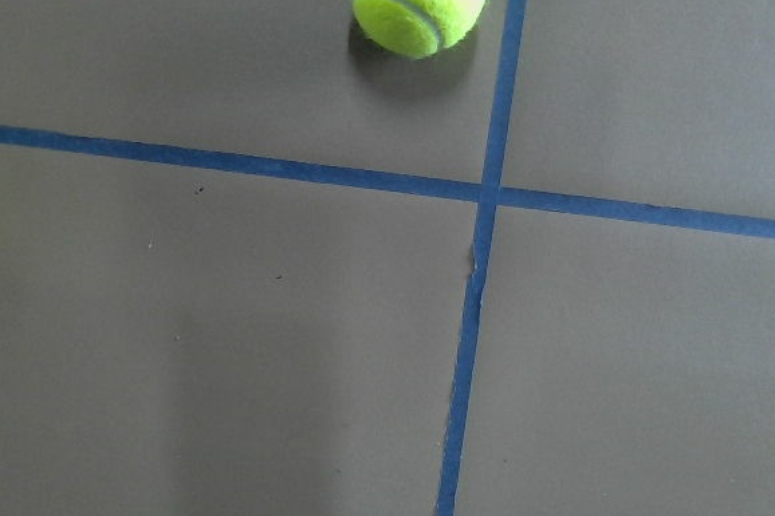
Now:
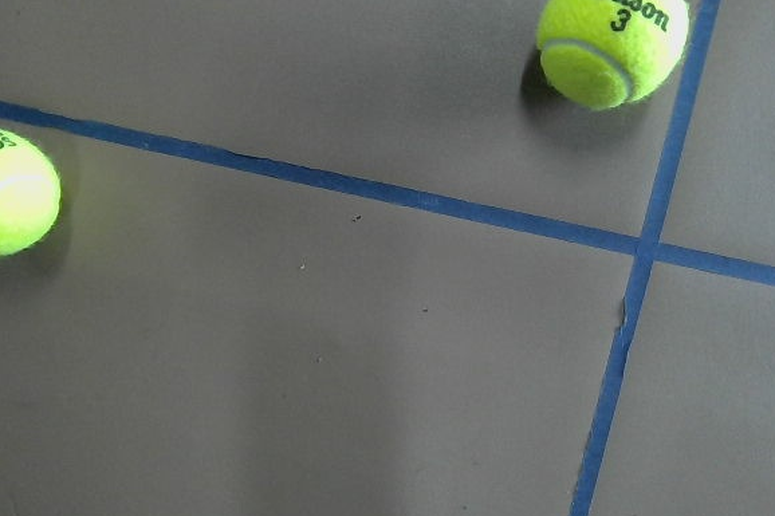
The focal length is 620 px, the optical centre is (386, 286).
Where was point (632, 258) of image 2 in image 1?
[475, 204]
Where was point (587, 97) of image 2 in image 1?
[399, 44]
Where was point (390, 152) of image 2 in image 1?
[226, 120]
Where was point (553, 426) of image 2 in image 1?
[416, 380]
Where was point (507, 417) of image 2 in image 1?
[371, 375]
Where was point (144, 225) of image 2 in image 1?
out of view
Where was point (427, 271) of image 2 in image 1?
[275, 237]
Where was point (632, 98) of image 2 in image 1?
[446, 43]
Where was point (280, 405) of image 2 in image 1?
[144, 388]
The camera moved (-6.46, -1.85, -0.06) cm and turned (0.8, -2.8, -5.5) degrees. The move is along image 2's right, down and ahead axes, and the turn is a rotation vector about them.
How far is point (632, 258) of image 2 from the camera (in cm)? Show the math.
Match in image 1: (475, 204)
Lens distortion: small
Corrected for the turn = (475, 204) rotated by (-0.8, 2.8, 5.5) degrees = (513, 223)
Shift in x = 513 − 632 = -119 px
Pixels from centre = 513 − 386 = 127 px
Depth = (focal length × move right − pixels from centre × move ahead) / shift = (620 × (-6.46) − 127 × (-0.06)) / (-119) = (-4005.2 − (-7.62)) / (-119) = -3997.58 / (-119) = 33.6 cm
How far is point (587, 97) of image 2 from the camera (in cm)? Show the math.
Match in image 1: (399, 44)
Lens distortion: small
Corrected for the turn = (399, 44) rotated by (-0.8, 2.8, 5.5) degrees = (452, 57)
Shift in x = 452 − 587 = -135 px
Pixels from centre = 452 − 386 = 66 px
Depth = (focal length × move right − pixels from centre × move ahead) / shift = (620 × (-6.46) − 66 × (-0.06)) / (-135) = (-4005.2 − (-3.96)) / (-135) = -4001.24 / (-135) = 29.6 cm
